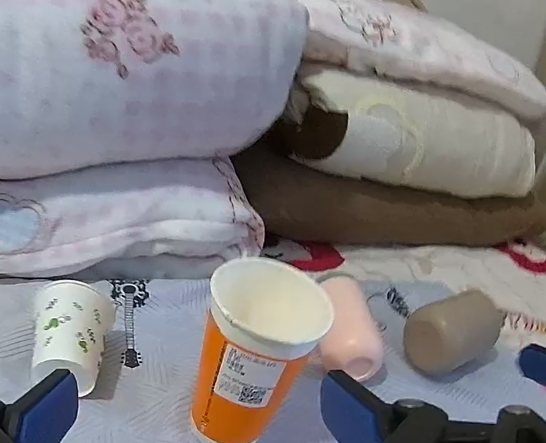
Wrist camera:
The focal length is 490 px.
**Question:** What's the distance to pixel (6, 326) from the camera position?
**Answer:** About 39.6 cm from the camera.

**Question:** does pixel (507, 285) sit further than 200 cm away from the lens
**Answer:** no

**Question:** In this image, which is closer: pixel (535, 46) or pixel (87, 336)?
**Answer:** Closer: pixel (87, 336)

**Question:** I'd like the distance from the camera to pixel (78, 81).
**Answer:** Its depth is about 38.6 cm.

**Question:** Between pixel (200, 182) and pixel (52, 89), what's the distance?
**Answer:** The distance is about 18.9 cm.

